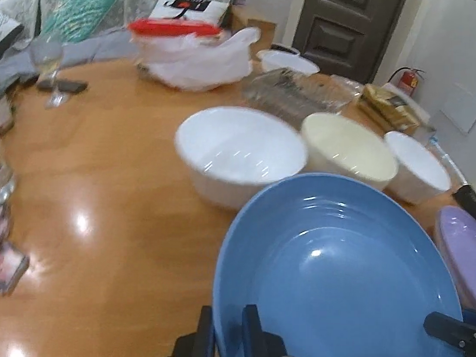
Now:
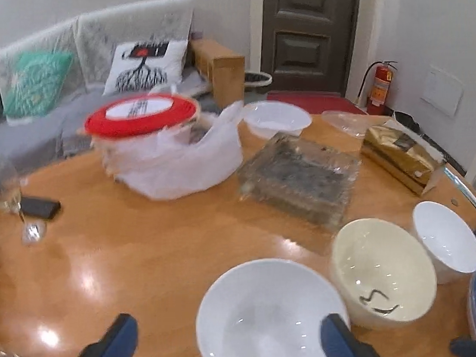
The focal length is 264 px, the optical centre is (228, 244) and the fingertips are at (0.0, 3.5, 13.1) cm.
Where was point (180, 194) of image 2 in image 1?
[194, 85]
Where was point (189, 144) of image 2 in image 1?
[208, 46]
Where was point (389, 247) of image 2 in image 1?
[357, 144]
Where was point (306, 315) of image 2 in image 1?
[270, 155]
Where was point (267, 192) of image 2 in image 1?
[264, 96]
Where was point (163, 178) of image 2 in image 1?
[181, 68]
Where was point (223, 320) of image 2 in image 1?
[203, 143]
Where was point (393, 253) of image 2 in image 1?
[361, 149]
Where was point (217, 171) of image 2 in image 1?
[228, 73]
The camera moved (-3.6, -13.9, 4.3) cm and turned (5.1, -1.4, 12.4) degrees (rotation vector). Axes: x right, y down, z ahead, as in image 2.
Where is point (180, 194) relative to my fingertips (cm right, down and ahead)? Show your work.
In image 1: (194, 85)
Lens distortion: too large to triangulate
Depth ~ 34.3 cm
Right of the camera ~ -6.4 cm
Down from the camera ~ -6.6 cm
From the fingertips = (right, down, depth) - fingertips = (-6.4, -6.6, 34.3) - (0.0, 3.5, 13.1) = (-6.4, -10.1, 21.2) cm
Between the fingers? no
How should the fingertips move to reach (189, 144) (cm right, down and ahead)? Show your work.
In image 1: (208, 46)
Lens distortion: too large to triangulate
Depth ~ 31.2 cm
Right of the camera ~ -5.0 cm
Down from the camera ~ -12.6 cm
From the fingertips = (right, down, depth) - fingertips = (-5.0, -12.6, 31.2) - (0.0, 3.5, 13.1) = (-5.0, -16.1, 18.1) cm
Between the fingers? no
